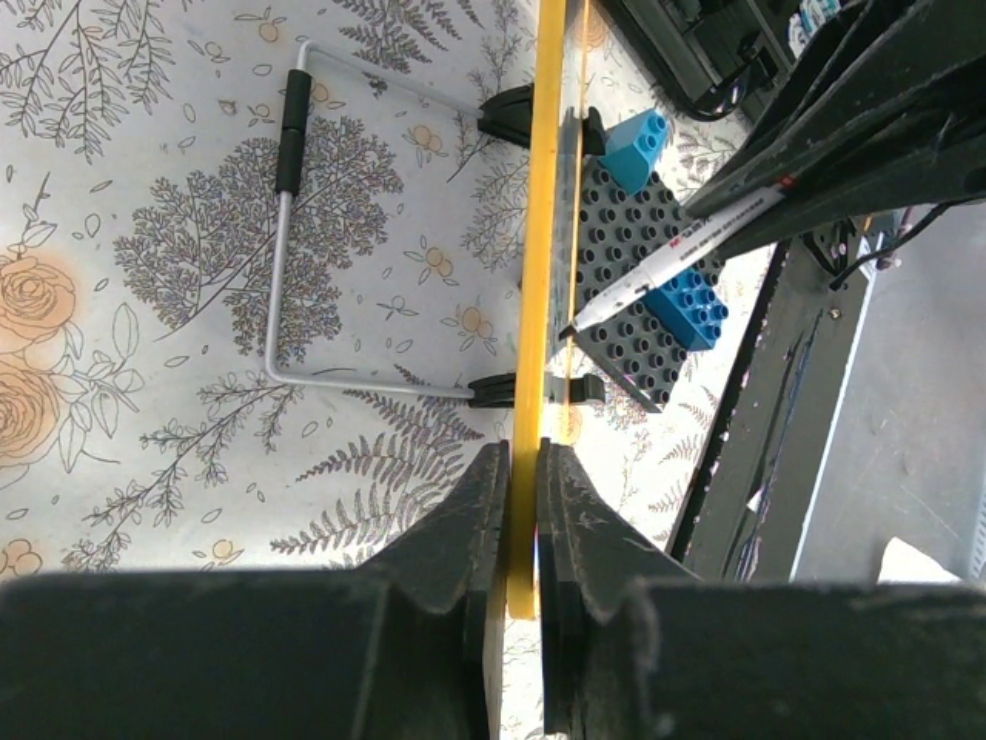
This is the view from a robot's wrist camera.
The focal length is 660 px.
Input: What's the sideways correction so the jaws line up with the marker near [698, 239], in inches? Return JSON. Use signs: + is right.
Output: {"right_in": 2}
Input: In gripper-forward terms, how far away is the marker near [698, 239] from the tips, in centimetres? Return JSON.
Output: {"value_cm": 8}
